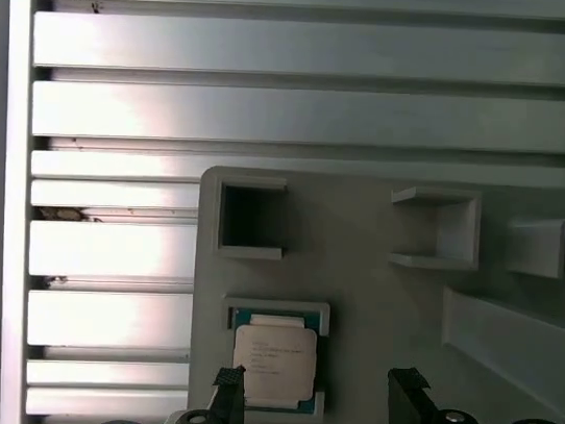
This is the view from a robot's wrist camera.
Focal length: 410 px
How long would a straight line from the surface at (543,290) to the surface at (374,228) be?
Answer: 10.5 cm
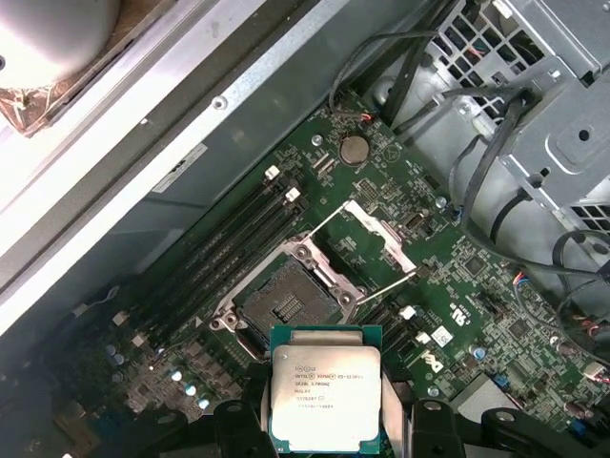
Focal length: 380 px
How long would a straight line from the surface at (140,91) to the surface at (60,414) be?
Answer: 24.3 cm
